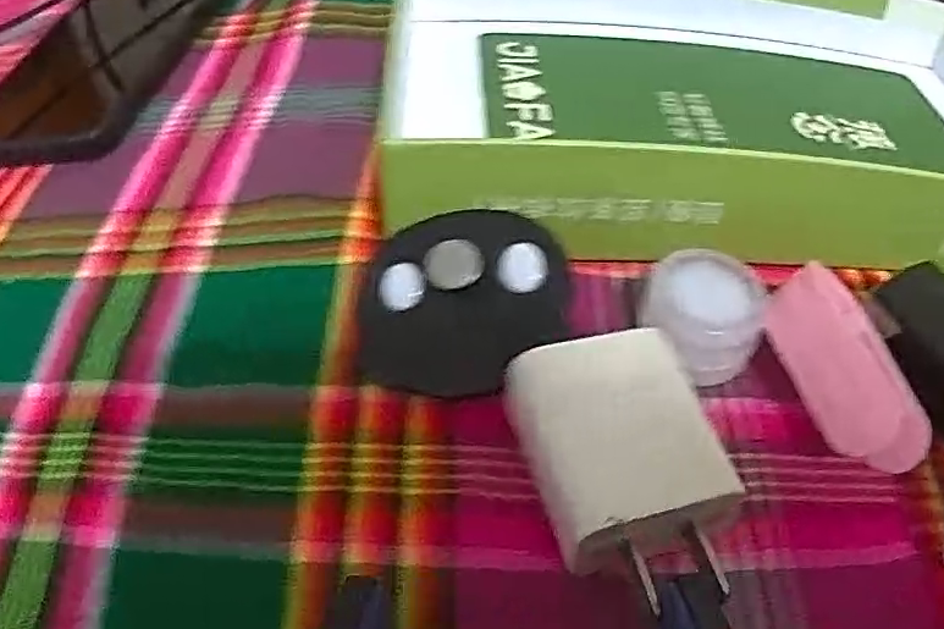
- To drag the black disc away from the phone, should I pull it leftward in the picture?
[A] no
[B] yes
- [A] no
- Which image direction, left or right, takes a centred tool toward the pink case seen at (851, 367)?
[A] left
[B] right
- [B] right
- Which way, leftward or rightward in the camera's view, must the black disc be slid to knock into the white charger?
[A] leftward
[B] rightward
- [B] rightward
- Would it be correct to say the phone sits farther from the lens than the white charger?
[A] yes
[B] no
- [A] yes
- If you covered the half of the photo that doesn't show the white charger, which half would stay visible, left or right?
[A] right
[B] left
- [A] right
